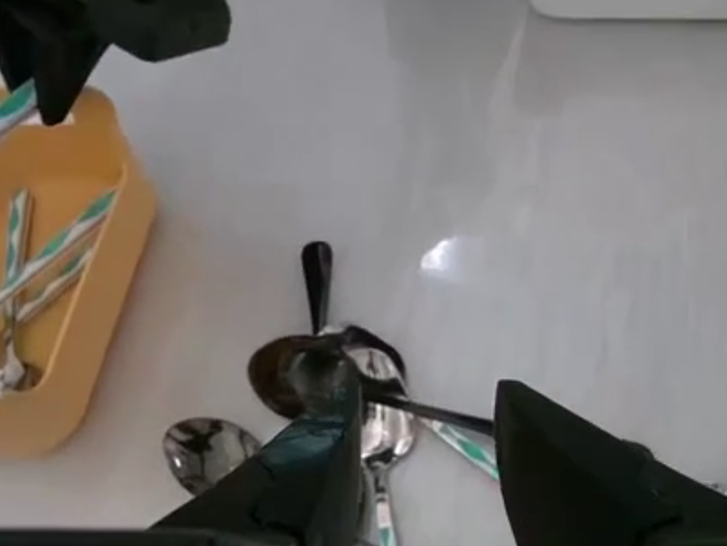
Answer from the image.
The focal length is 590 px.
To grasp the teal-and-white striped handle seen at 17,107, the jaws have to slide left.
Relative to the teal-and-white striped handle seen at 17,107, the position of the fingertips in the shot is lower.
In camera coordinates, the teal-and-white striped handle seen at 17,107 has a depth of 0.291 metres.
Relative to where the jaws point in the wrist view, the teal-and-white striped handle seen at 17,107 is 0.052 metres up.
